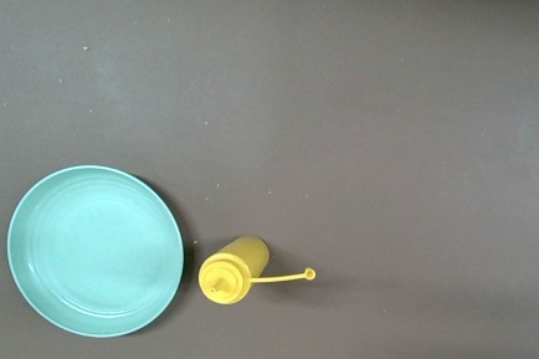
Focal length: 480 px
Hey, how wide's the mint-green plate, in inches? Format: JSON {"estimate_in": 7.8}
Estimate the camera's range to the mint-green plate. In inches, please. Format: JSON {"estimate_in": 22.0}
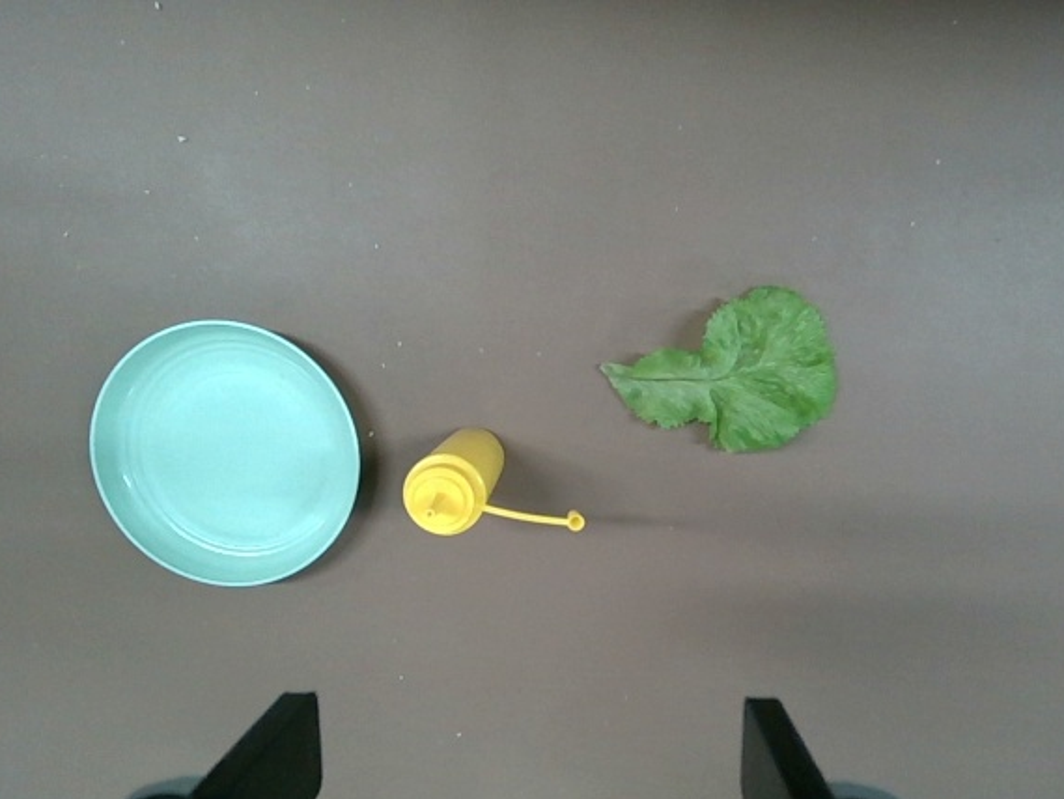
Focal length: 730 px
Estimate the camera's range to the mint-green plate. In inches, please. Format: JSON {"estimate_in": 21.5}
